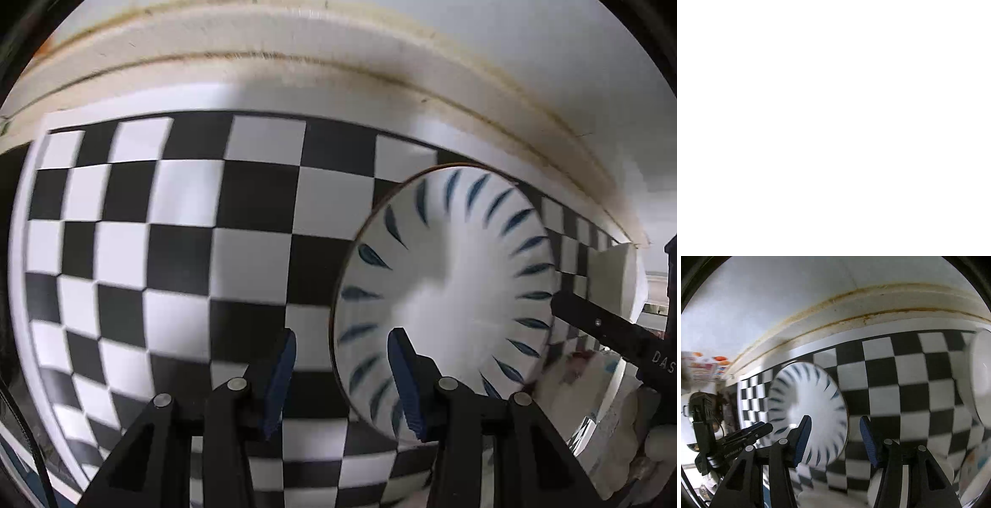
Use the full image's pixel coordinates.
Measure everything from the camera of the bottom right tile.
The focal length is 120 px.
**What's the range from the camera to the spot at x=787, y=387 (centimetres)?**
21 centimetres

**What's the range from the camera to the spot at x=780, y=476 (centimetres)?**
4 centimetres

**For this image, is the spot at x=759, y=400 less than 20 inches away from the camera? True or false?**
True

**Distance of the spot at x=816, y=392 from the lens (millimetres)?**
188 millimetres

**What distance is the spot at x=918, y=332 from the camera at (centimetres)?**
12 centimetres

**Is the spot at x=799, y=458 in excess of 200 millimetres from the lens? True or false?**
False

